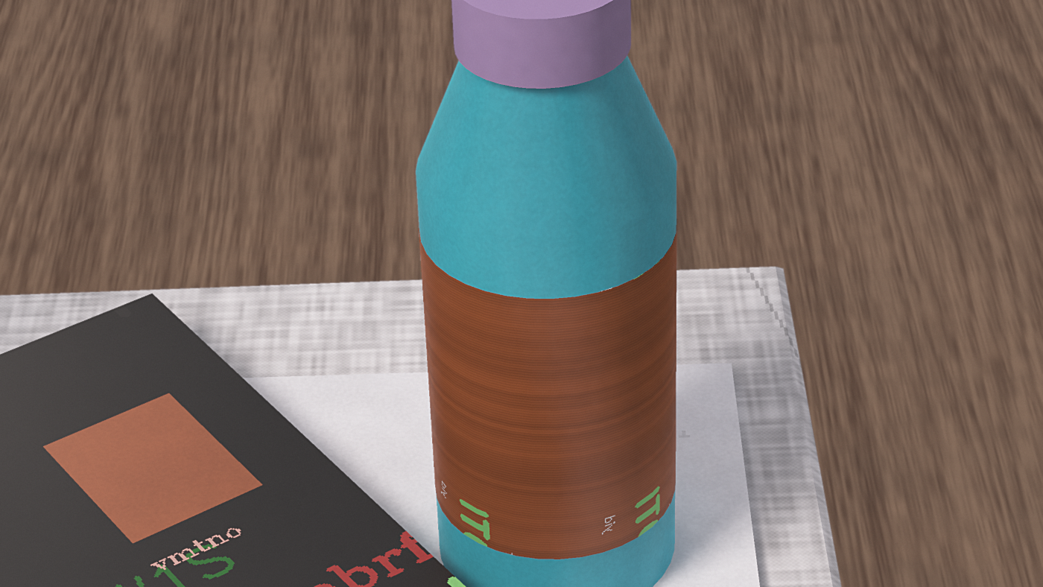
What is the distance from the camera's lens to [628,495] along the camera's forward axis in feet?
1.567

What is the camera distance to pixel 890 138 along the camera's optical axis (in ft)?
6.776

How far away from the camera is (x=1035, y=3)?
2.235 m

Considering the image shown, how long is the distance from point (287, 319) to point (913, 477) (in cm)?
119.1

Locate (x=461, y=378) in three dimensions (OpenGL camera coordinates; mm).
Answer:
(-11, -15, -465)

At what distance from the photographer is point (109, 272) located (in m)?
1.945

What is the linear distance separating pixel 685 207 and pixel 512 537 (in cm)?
152.3

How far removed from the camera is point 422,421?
21.26 inches

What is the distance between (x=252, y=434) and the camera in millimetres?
518

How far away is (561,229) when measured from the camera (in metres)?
0.440

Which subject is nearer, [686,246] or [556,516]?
[556,516]

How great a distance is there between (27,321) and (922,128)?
1.562m

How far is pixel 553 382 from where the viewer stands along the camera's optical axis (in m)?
0.458

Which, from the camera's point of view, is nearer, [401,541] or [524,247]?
[524,247]

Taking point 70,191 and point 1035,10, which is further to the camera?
point 1035,10

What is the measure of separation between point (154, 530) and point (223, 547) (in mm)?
15

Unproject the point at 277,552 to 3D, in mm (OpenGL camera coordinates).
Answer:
(-45, -48, -489)
